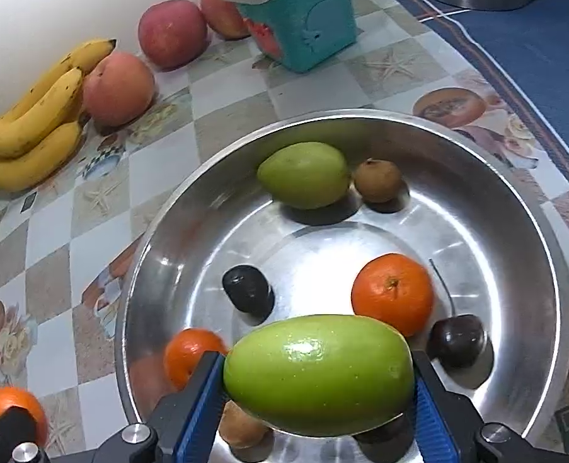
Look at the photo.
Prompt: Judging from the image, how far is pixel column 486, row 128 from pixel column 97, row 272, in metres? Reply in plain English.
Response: The Euclidean distance from pixel column 486, row 128 to pixel column 97, row 272 measures 0.299 metres.

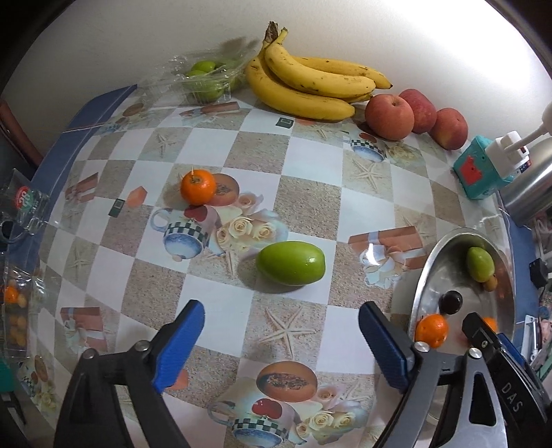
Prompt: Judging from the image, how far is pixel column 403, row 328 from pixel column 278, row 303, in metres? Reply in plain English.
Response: The Euclidean distance from pixel column 403, row 328 to pixel column 278, row 303 measures 0.131 metres.

